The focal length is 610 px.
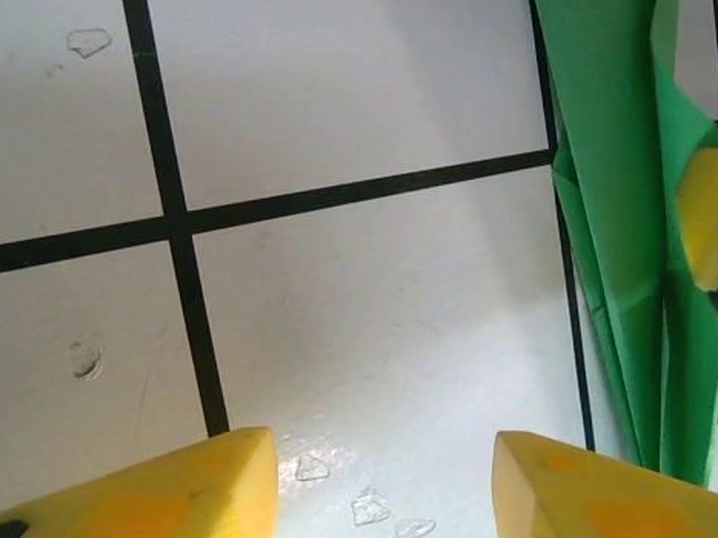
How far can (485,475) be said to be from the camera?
0.477ft

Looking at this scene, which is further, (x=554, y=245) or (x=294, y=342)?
(x=554, y=245)

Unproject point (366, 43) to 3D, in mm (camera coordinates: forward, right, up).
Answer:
(121, 2, 46)

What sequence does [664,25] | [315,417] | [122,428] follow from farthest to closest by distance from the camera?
[664,25] → [315,417] → [122,428]

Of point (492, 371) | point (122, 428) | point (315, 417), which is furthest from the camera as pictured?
point (492, 371)

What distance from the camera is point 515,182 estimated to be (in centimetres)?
14.8

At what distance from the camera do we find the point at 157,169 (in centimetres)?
9.9

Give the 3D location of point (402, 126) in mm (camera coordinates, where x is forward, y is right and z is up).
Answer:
(127, 9, 30)

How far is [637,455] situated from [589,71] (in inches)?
4.46

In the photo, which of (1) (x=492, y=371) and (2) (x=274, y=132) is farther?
(1) (x=492, y=371)

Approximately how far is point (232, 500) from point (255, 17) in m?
0.080

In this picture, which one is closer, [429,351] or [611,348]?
[429,351]

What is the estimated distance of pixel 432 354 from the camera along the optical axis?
134mm

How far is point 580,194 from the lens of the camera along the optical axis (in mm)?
161

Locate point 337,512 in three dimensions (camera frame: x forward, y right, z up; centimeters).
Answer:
(12.2, -0.4, -4.8)

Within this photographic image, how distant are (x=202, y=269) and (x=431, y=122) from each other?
0.060m

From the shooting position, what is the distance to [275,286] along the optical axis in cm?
11.2

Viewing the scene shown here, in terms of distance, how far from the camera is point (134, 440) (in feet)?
0.325

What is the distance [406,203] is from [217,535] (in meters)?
0.080

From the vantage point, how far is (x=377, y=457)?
0.416ft

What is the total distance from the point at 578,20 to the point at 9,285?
0.145 metres

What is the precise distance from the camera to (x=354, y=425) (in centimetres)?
12.3

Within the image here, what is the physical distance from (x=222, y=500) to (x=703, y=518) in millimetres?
53
